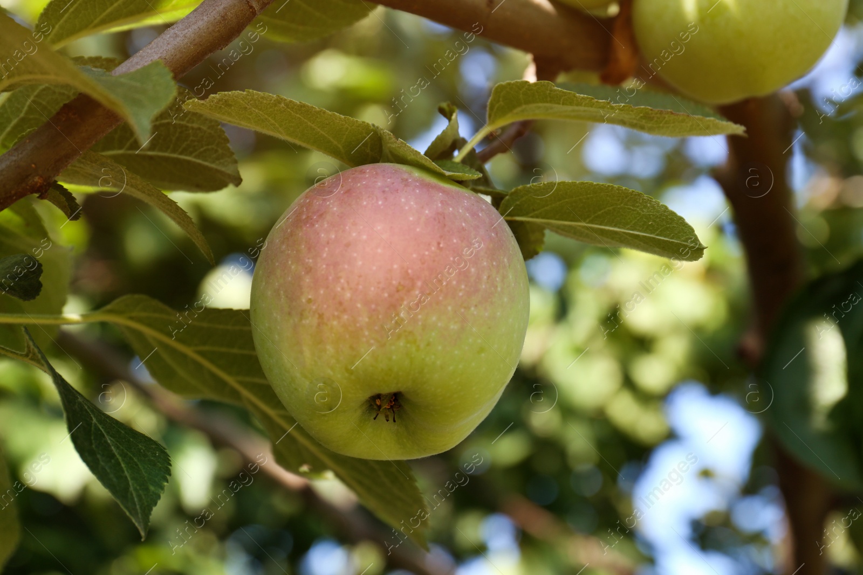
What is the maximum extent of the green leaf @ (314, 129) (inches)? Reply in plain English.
It comes to about 2.8 inches.

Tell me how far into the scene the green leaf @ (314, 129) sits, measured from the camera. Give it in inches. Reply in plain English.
Its depth is about 11.1 inches.

